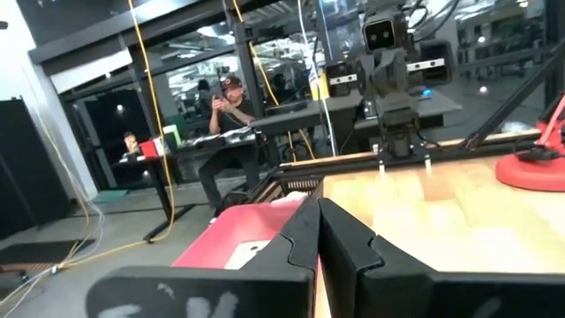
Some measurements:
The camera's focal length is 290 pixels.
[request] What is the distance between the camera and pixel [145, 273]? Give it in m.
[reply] 0.04 meters.
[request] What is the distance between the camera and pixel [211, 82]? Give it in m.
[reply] 3.52 meters.
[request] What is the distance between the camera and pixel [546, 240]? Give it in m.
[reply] 0.36 meters.
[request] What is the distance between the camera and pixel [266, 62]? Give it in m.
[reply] 3.19 meters.
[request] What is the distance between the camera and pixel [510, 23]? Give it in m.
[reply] 2.98 meters.
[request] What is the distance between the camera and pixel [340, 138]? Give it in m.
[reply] 1.06 meters.
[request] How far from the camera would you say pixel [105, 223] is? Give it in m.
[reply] It's 3.32 meters away.
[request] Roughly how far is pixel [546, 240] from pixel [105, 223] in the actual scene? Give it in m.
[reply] ~3.89 meters
